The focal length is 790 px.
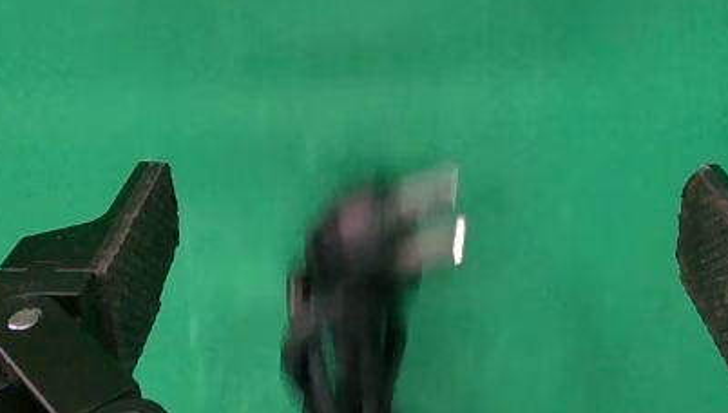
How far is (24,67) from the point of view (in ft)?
0.794

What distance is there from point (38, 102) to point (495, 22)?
14.3cm

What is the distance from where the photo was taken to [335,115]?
243 millimetres

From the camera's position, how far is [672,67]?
0.776 feet

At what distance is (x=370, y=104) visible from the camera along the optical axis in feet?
0.794

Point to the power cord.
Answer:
[355, 330]

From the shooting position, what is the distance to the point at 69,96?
244 millimetres

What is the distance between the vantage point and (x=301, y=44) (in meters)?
0.238

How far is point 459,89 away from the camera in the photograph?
0.241 meters

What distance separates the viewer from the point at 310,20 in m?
0.236

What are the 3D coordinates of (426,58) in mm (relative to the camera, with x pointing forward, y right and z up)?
(238, 19, 45)

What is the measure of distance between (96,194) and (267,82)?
6.5 cm

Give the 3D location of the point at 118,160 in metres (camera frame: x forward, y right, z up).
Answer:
(0.248, -0.077, 0.015)
